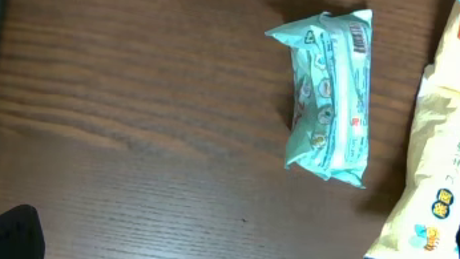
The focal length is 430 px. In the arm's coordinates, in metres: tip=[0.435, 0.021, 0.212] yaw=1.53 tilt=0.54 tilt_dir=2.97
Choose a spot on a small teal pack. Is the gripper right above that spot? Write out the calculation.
Small teal pack: pixel (327, 39)
Spot straight below the gripper: (221, 150)
Offset right in the image ≈ 0.067 m
Offset up in the image ≈ 0.075 m
Image right, in the arm's axes = (cos(yaw), sin(yaw)) = (cos(1.53), sin(1.53)) = (0.041, 0.999)
Image up, in the arm's axes = (-sin(yaw), cos(yaw)) = (-0.999, 0.041)
Move = offset right × image right + offset up × image up = 0.067 × (0.041, 0.999) + 0.075 × (-0.999, 0.041) = (-0.072, 0.070) m
New position = tip + move = (0.435, 0.021) + (-0.072, 0.070) = (0.363, 0.091) m
Length of the move = √((-0.072)² + 0.070²) = 0.100 m
Lined up (within 0.02 m)? 0.100 ≥ 0.02, so no
